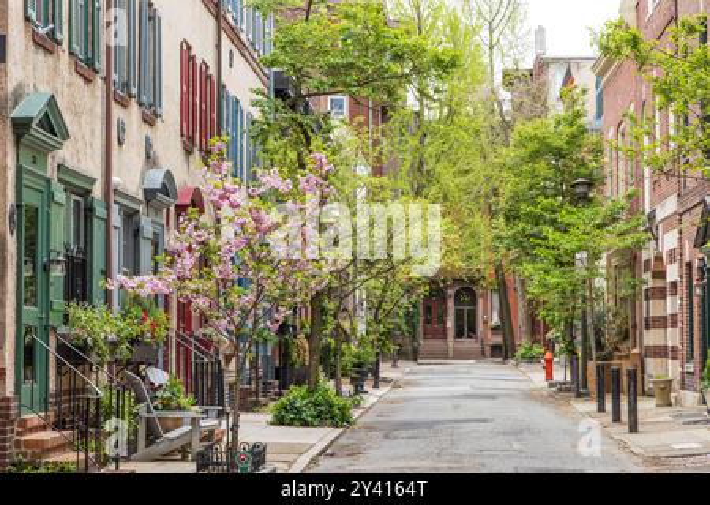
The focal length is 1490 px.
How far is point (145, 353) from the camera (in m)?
18.812
